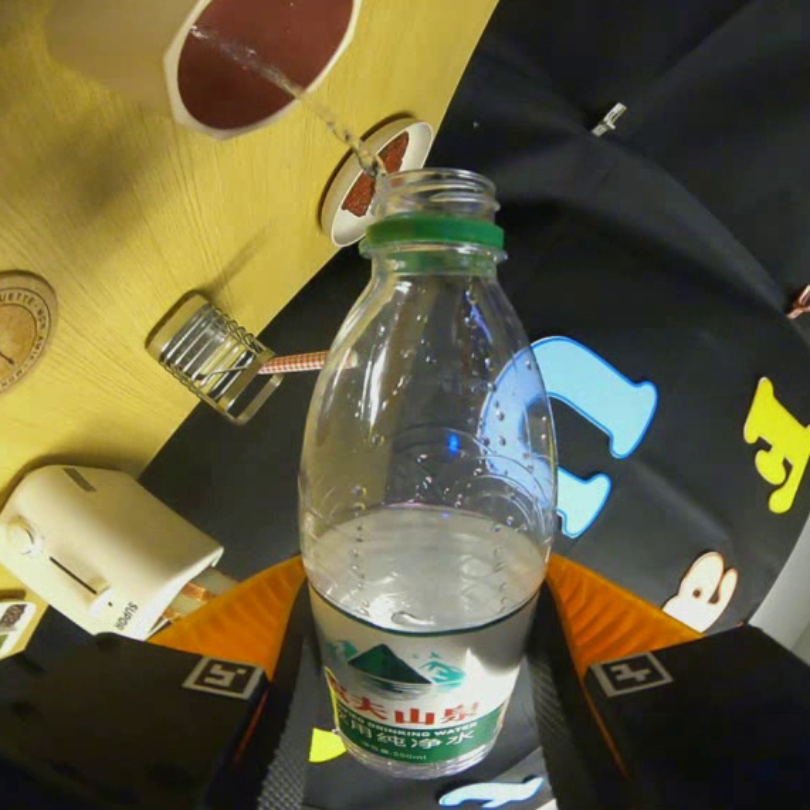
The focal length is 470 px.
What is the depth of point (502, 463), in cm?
9.2
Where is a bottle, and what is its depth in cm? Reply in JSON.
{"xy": [424, 483], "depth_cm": 9.0}
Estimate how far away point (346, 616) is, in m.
0.090
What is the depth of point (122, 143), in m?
0.191
